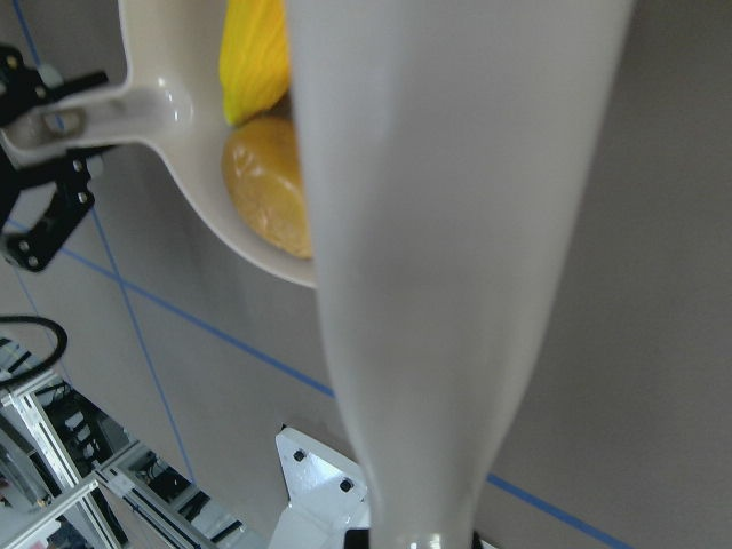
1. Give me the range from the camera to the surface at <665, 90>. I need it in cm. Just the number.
20.0
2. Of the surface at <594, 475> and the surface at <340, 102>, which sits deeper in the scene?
surface at <594, 475>
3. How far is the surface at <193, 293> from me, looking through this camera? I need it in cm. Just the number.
53.1
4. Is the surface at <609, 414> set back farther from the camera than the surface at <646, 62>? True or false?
True.
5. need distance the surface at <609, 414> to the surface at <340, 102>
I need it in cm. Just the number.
23.7
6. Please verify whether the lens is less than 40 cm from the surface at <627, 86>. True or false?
True.
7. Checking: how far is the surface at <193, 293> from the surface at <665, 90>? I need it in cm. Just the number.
44.7
